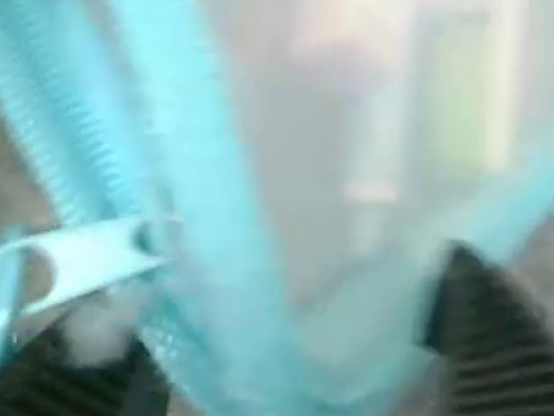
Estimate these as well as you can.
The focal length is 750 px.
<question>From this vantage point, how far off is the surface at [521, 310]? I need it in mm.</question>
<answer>around 118 millimetres</answer>
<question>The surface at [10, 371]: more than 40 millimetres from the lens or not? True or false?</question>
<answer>true</answer>
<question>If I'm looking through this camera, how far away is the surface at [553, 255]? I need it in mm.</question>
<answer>around 241 millimetres</answer>
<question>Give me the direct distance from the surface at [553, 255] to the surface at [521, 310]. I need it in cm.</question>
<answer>around 13.3 centimetres</answer>
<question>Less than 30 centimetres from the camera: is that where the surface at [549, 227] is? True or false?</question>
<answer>true</answer>
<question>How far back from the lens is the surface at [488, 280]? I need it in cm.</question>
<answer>around 12.8 centimetres</answer>
